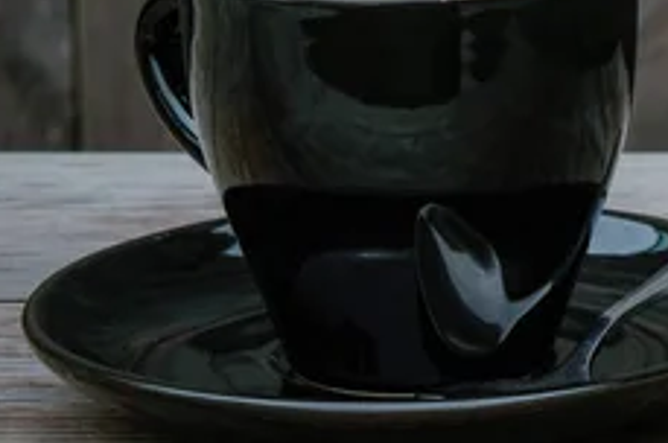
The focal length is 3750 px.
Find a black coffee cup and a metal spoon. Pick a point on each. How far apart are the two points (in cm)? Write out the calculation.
Black coffee cup: pixel (404, 153), depth: about 69.9 cm
Metal spoon: pixel (660, 284), depth: about 74.6 cm
Gap in the image plane: about 5.6 cm
Depth gap = 74.6 - 69.9 = 4.7 cm
Straight-line distance = sqrt(gap in the image plane^2 + depth gap^2) = sqrt(5.6^2 + 4.7^2) = 7.3 cm
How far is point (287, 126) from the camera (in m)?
0.702
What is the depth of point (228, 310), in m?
0.756
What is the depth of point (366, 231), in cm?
70.8
